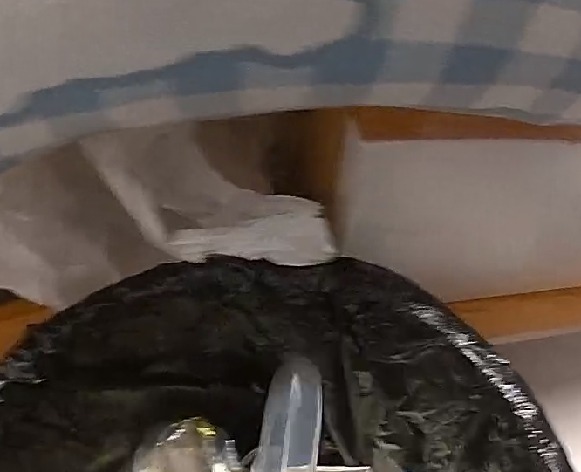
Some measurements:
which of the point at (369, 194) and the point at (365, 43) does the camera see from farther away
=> The point at (369, 194)
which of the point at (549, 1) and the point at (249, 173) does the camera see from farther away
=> The point at (249, 173)
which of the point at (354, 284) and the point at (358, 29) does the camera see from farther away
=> The point at (354, 284)
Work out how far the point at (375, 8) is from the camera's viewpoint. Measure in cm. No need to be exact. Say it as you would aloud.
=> Ten centimetres
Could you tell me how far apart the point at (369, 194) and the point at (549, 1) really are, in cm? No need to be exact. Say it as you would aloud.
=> Thirteen centimetres
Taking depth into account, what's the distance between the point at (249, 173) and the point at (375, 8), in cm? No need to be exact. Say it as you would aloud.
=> Fifteen centimetres
